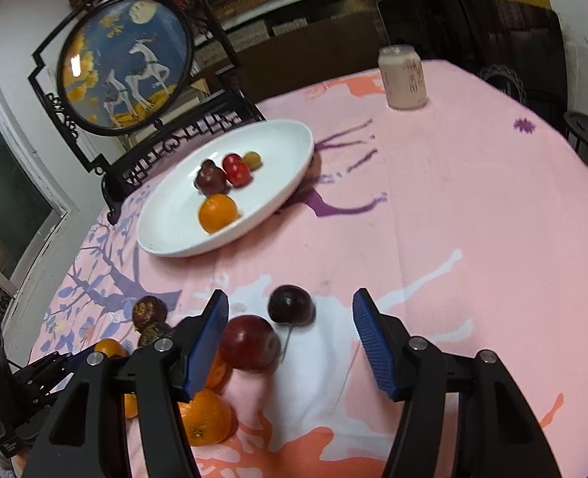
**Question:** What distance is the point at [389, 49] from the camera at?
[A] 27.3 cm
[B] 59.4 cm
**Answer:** [A] 27.3 cm

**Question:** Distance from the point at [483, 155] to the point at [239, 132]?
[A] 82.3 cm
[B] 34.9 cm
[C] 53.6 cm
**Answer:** [B] 34.9 cm

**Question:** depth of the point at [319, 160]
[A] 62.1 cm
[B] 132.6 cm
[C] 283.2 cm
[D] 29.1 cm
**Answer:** [D] 29.1 cm

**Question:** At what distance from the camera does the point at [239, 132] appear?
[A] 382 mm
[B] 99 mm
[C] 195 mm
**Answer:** [A] 382 mm

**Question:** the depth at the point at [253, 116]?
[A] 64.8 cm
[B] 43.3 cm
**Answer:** [B] 43.3 cm

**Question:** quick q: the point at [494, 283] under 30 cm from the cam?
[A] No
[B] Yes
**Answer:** [B] Yes

